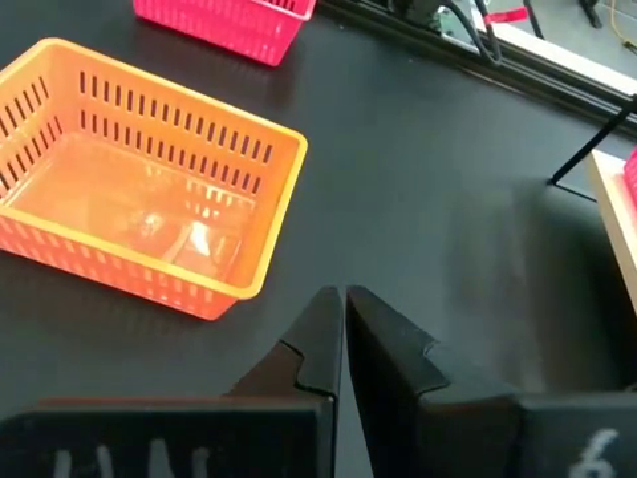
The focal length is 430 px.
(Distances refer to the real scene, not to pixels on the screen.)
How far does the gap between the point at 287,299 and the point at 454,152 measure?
0.743 feet

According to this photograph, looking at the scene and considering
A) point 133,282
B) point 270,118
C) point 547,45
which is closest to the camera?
point 133,282

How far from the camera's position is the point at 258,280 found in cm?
18.5

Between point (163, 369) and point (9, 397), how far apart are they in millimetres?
63

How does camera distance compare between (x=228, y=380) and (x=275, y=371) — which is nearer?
(x=275, y=371)

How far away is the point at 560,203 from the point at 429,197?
14.4 centimetres

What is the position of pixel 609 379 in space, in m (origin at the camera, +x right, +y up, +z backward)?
(0.199, -0.096, -0.295)

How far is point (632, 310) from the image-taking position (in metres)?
0.343

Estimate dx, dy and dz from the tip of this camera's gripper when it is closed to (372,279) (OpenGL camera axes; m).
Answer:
(0.026, -0.007, -0.169)

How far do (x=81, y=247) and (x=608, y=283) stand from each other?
1.248 feet

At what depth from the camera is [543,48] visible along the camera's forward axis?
21.33 inches

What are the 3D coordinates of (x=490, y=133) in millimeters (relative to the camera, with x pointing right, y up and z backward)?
(168, 104, -425)

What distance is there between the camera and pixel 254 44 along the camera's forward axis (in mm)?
352

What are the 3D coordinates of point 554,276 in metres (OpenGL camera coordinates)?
(0.182, -0.029, -0.336)

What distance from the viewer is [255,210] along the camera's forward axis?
27.6 cm

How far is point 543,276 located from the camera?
332 mm

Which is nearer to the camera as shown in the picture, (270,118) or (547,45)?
(270,118)

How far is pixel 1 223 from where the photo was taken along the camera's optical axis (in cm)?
18.4

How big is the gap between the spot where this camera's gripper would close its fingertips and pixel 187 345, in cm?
13.7

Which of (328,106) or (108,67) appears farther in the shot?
(328,106)

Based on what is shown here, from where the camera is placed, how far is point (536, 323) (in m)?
0.303

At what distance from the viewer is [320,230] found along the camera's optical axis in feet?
0.945

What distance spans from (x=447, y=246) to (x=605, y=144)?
28.9 centimetres

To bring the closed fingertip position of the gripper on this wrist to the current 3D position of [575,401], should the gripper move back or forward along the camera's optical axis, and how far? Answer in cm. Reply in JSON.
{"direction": "back", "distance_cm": 7.2}

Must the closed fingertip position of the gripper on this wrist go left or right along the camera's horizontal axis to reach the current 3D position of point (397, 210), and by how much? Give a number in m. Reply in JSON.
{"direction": "right", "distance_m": 0.050}

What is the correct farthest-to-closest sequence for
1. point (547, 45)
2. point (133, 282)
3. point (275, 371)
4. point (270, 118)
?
point (547, 45)
point (270, 118)
point (133, 282)
point (275, 371)

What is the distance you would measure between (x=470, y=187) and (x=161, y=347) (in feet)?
0.898
